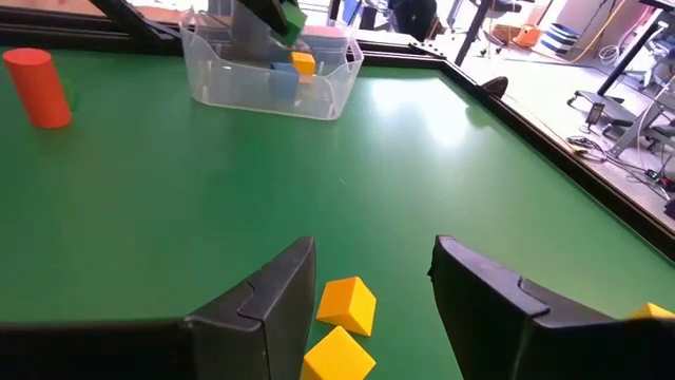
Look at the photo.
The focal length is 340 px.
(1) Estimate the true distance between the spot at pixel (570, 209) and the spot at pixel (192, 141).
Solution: 43.7 cm
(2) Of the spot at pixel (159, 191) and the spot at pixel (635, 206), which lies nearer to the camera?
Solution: the spot at pixel (159, 191)
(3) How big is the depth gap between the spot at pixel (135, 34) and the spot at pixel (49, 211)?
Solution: 18.2 cm
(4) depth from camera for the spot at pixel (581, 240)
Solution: 37.3 cm
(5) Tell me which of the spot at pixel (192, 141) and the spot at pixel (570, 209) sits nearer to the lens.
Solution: the spot at pixel (192, 141)
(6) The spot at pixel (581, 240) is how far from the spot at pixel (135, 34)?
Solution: 58.2 cm
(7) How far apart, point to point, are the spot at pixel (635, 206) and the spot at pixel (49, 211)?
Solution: 59.9 cm
